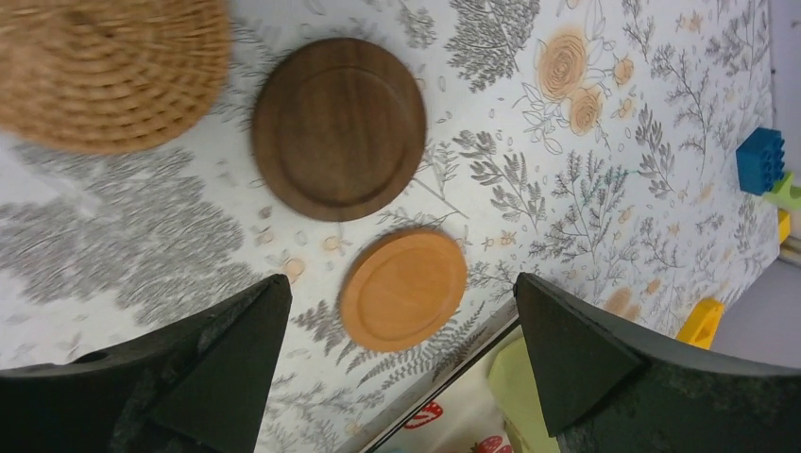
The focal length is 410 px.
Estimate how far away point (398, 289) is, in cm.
25.6
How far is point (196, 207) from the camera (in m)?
0.188
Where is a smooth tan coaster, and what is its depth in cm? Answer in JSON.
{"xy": [407, 278], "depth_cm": 25.6}
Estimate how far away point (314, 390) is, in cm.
26.9
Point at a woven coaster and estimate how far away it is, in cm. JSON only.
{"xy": [115, 65], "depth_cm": 14.9}
